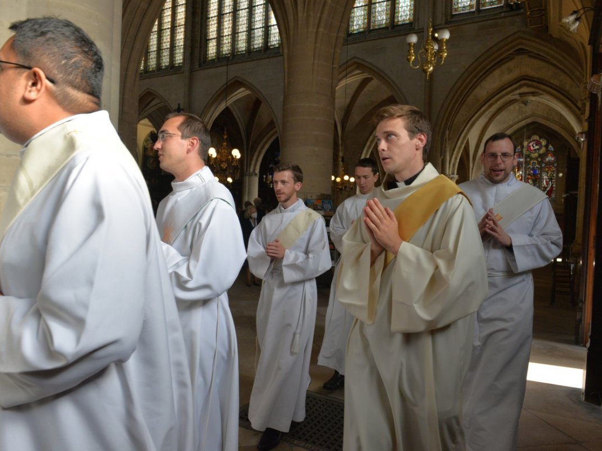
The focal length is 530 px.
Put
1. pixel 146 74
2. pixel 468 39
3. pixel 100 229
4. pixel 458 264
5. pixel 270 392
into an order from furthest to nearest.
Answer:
pixel 146 74
pixel 468 39
pixel 270 392
pixel 458 264
pixel 100 229

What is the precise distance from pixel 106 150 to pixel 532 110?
27.9 m

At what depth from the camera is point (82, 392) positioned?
107 centimetres

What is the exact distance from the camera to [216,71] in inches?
821

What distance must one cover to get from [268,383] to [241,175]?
22718 mm

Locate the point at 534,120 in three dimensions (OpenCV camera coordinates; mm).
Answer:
(11846, -5338, 26906)

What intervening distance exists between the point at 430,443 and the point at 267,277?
1.85 meters

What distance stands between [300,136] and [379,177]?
13.2 meters

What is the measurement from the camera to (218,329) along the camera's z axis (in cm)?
241

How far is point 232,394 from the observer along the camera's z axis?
95.3 inches

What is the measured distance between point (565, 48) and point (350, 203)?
12301mm

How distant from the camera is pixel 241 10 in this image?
20012mm

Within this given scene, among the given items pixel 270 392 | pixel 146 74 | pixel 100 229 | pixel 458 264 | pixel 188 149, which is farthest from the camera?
pixel 146 74

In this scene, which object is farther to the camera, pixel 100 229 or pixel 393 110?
pixel 393 110

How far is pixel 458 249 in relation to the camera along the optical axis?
2146mm

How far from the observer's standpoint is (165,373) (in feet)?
3.87

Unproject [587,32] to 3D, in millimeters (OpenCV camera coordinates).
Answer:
(5089, -3429, 9454)

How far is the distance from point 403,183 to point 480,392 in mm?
1509

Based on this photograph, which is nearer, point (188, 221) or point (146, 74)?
point (188, 221)

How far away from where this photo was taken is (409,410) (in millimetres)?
2213

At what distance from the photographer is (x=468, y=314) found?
2.16 meters

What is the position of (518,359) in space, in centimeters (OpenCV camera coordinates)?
(133, 82, 323)

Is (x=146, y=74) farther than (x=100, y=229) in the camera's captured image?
Yes
